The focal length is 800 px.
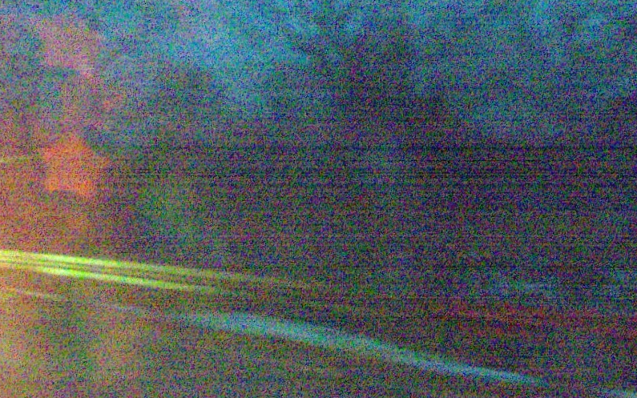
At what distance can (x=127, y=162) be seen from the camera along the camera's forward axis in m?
51.4

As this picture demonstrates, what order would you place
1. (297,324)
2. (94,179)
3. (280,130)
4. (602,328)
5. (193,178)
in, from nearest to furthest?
1. (602,328)
2. (297,324)
3. (280,130)
4. (94,179)
5. (193,178)

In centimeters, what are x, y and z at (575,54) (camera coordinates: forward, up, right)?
(3455, 630, 1150)

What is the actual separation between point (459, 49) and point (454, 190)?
5.88 m

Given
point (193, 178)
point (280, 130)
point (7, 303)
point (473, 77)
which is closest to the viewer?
point (7, 303)

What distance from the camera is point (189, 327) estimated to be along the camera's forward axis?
26.4 meters

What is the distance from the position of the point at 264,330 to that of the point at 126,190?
79.8 feet

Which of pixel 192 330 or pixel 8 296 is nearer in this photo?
pixel 8 296

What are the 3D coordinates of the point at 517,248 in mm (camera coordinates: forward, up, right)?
(25531, -1580, 6490)

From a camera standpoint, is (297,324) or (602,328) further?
(297,324)

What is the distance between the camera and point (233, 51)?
45.8 meters

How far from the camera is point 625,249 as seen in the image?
2304cm

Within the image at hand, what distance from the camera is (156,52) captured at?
56650 mm

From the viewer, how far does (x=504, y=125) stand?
110 ft

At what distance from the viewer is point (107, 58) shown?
148 feet

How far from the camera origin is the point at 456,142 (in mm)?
33735

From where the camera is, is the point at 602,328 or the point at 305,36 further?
the point at 305,36

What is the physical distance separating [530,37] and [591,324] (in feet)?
50.0

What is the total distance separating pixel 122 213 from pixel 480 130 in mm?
30178

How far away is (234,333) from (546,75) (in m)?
22.2

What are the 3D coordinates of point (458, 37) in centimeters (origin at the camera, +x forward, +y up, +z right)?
(3011, 602, 538)

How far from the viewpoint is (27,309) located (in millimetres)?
12830

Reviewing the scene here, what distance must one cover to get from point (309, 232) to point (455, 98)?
8333 millimetres
